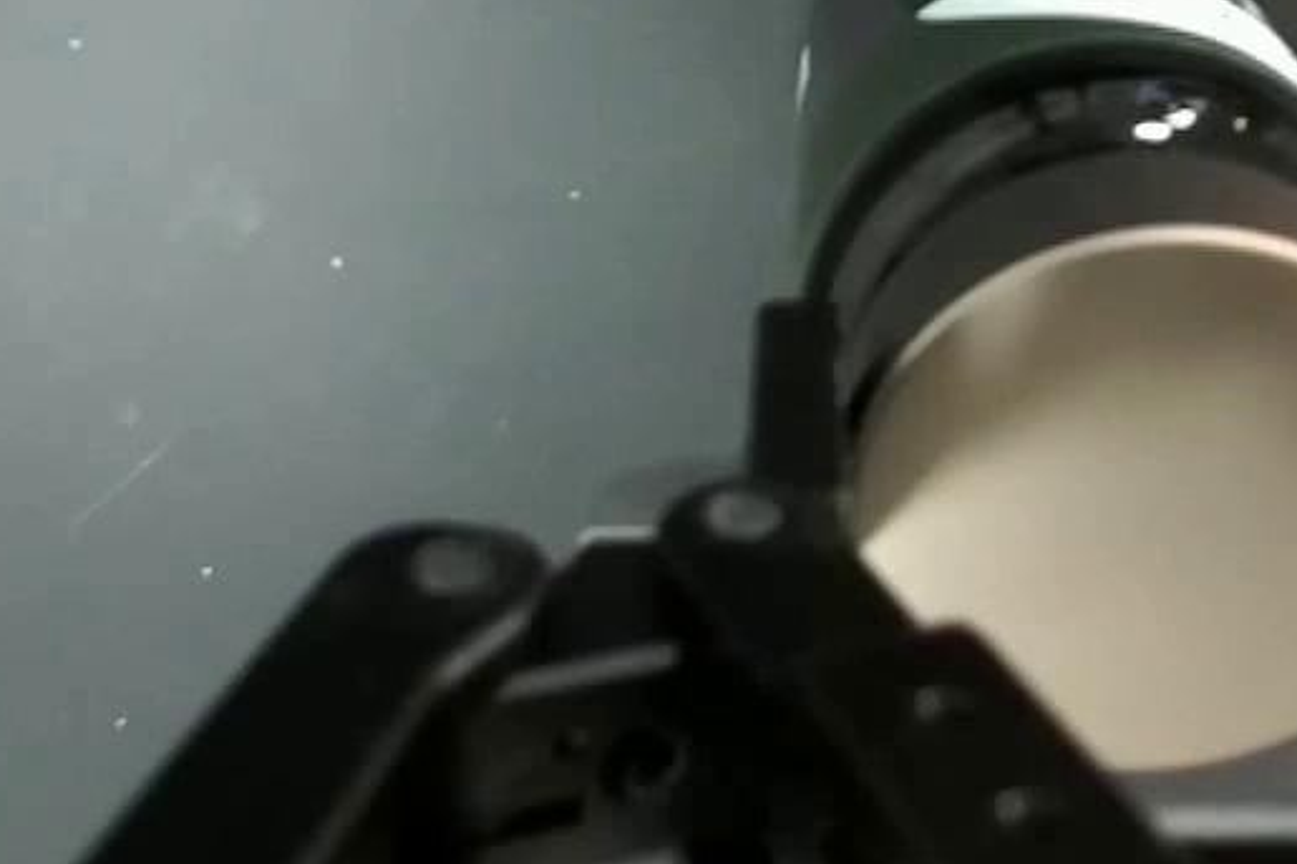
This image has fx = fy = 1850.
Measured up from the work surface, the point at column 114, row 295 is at 0.0 cm.
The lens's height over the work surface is 25.8 cm.
